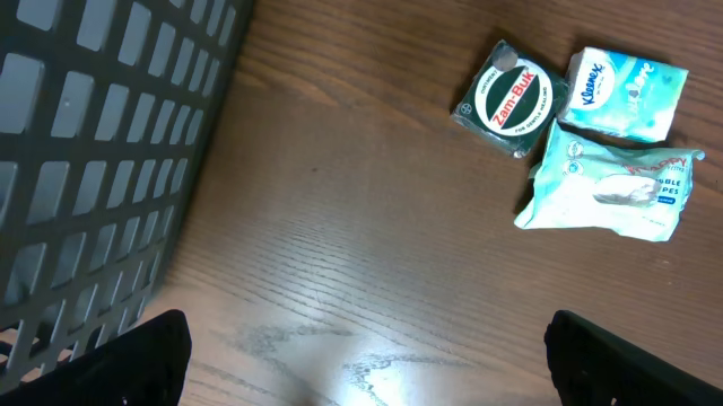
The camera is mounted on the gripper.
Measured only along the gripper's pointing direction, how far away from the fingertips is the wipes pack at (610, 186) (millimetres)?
About 167 millimetres
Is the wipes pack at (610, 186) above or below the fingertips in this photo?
Above
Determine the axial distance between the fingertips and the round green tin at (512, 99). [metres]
About 0.204 metres
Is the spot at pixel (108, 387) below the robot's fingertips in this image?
Yes
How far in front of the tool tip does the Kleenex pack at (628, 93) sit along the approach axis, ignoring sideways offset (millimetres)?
About 195 millimetres
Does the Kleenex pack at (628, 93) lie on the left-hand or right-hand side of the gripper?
Right
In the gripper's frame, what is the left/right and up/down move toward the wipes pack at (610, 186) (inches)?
Right: 6.9 inches, down: 1.2 inches
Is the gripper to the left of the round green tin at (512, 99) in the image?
Yes
